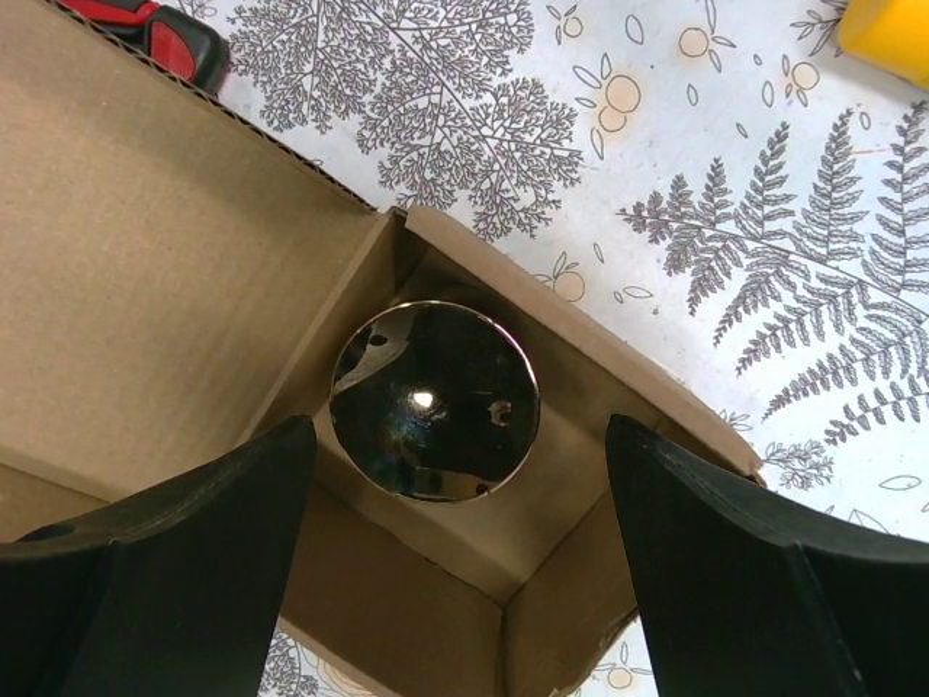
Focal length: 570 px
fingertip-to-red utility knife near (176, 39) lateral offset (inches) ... left: 3.3
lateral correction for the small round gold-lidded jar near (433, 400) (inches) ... left: 0.3
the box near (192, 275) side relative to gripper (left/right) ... left
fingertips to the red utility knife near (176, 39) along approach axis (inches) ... 3.8
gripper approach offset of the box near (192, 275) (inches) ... 0.5
